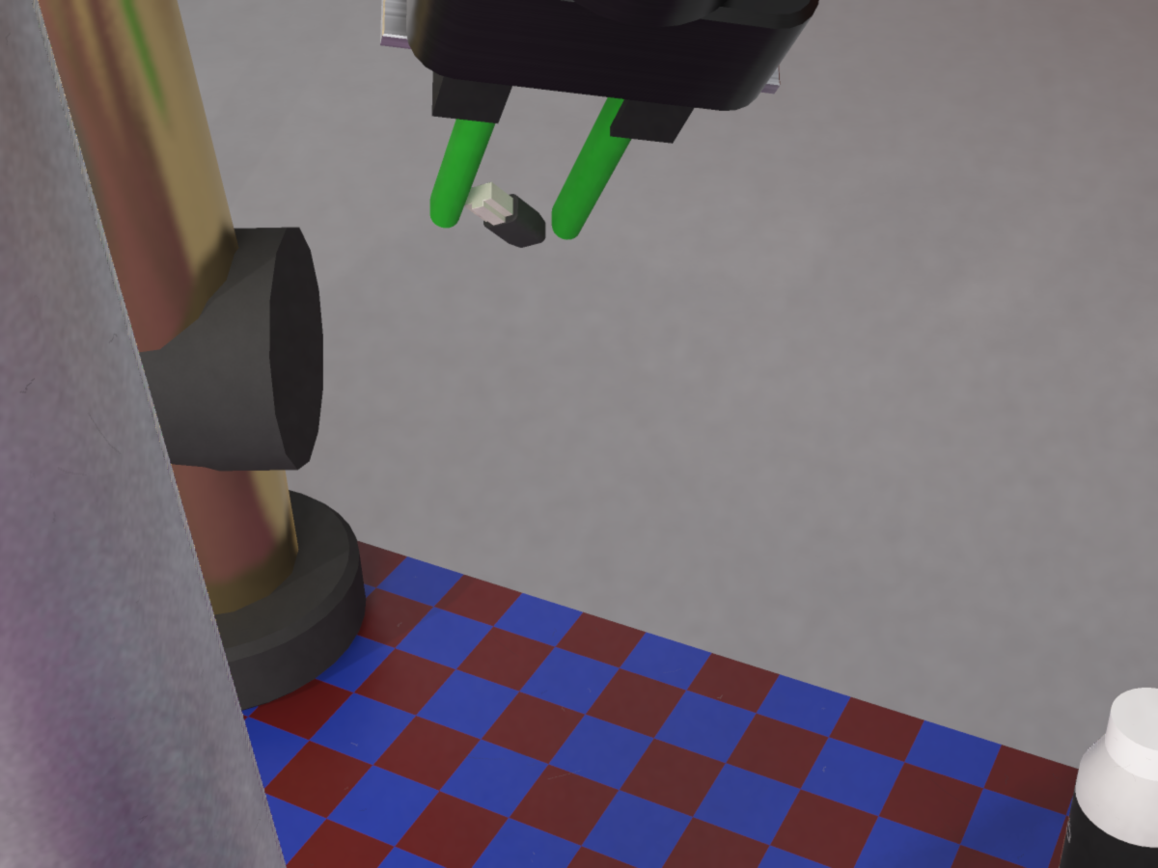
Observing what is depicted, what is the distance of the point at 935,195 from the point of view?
2.733m

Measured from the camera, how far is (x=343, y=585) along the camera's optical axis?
66.2 centimetres

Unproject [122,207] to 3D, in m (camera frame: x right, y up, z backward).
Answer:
(-0.157, 0.078, -0.522)

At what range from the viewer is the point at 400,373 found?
7.438ft

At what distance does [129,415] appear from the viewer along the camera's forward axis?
108mm

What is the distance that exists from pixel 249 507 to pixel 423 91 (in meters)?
2.748

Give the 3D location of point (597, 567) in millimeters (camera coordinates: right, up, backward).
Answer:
(23, -163, -1862)

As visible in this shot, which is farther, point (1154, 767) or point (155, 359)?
point (155, 359)

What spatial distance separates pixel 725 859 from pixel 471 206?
259 mm

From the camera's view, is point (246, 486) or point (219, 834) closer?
point (219, 834)

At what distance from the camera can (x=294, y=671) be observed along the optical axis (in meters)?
0.645

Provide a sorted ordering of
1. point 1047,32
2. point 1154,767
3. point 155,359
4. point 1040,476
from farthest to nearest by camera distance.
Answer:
point 1047,32 > point 1040,476 > point 155,359 > point 1154,767

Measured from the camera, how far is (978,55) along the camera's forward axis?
3332mm

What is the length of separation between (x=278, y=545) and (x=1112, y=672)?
1267 mm

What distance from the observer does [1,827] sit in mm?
107

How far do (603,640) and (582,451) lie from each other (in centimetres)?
140.2

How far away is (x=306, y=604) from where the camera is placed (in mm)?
649

